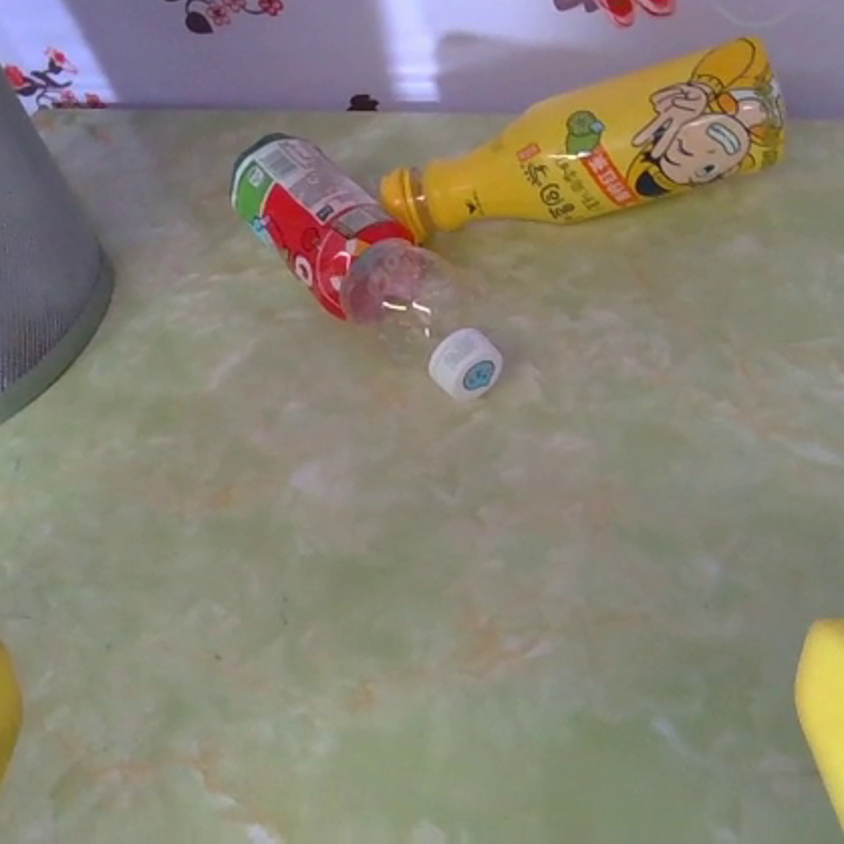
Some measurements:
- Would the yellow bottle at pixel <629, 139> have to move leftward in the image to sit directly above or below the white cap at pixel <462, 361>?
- yes
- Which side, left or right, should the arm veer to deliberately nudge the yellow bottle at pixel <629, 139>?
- right
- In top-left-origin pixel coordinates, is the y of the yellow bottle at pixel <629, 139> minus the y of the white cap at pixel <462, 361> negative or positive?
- negative
